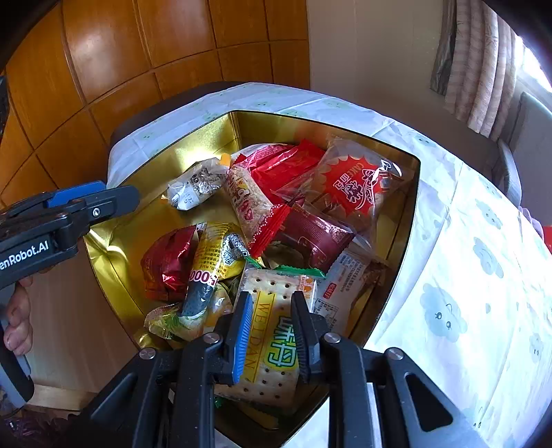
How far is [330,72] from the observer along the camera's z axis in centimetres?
116.8

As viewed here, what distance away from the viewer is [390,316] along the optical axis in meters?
0.141

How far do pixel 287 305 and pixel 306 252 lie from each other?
4.4cm

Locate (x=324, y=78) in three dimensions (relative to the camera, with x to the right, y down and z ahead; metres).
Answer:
(0.412, -1.254, 1.246)

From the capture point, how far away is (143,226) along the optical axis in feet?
0.731

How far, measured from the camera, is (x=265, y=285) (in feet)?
0.435

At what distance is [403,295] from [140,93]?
4.164 ft

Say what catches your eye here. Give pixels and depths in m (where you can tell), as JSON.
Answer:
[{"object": "green-edged cracker pack", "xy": [276, 293], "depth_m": 0.128}, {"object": "tin", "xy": [395, 235]}]

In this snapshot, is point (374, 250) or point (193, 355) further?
point (374, 250)

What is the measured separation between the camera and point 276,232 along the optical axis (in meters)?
0.156

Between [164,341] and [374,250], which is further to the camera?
[374,250]

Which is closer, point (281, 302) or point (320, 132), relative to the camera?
point (281, 302)

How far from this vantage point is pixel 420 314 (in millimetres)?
138

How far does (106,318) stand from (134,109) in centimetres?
111.5

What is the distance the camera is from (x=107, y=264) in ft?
0.625

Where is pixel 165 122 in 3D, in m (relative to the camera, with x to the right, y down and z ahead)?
(-0.280, -0.313, 0.449)

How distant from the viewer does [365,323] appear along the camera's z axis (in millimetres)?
116

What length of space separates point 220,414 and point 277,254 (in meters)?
0.131
